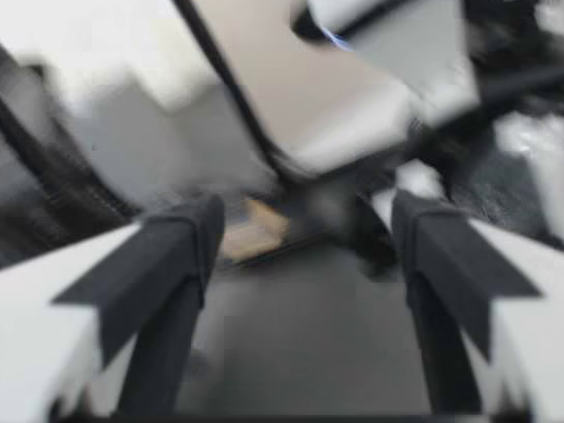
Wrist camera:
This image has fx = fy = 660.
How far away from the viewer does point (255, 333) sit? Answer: About 60.7 cm
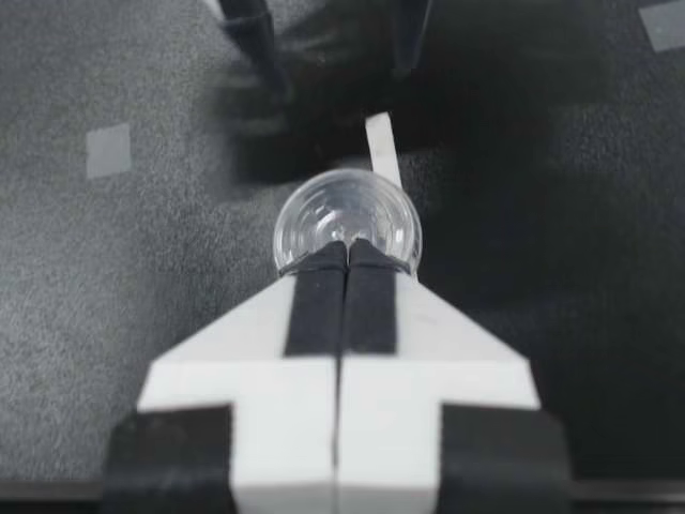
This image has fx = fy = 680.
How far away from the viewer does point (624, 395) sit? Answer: About 20.7 cm
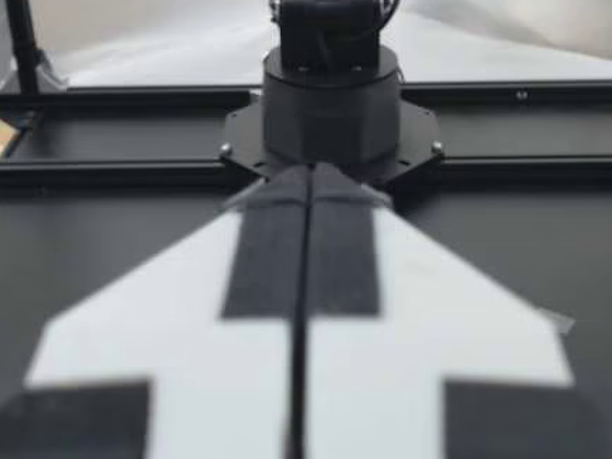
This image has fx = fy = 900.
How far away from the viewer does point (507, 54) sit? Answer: About 110.1 cm
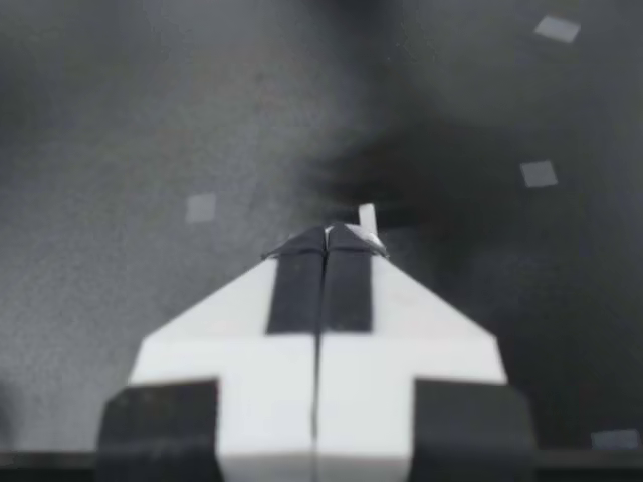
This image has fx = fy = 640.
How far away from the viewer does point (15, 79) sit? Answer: About 51.5 cm
